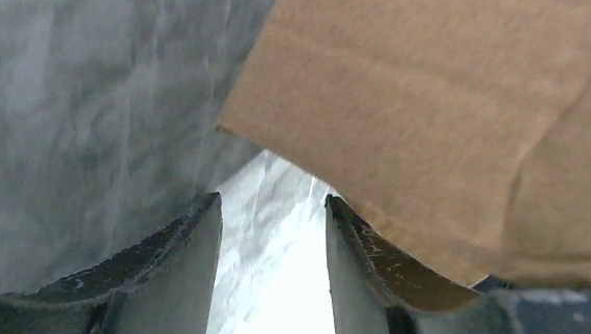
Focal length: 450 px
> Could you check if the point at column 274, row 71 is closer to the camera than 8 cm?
no
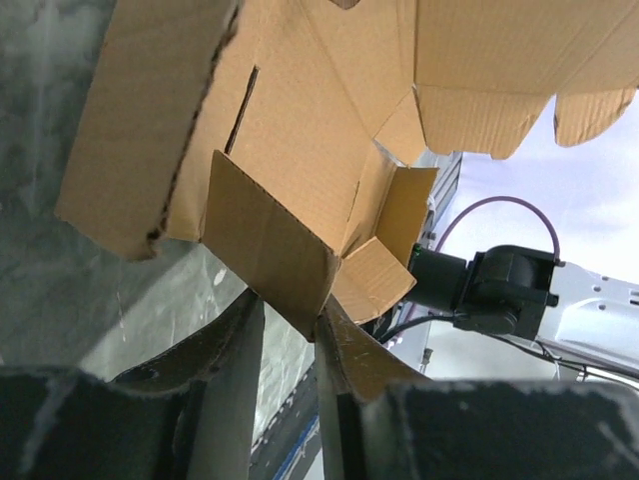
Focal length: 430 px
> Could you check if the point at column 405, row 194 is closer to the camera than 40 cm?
yes
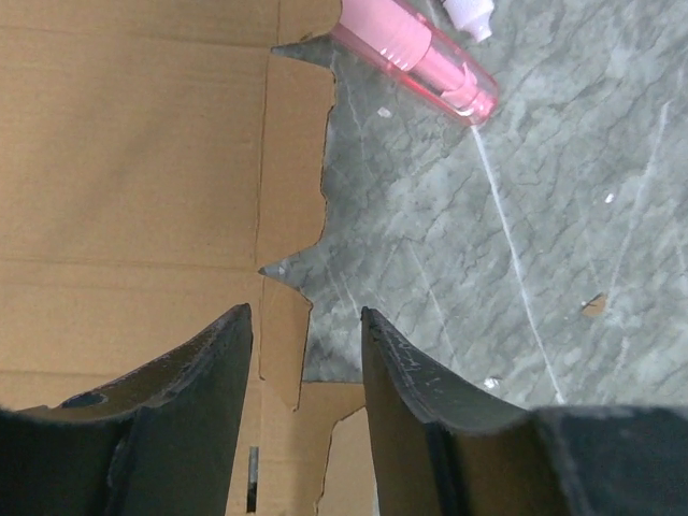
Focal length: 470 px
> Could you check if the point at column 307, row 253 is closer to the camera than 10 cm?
no
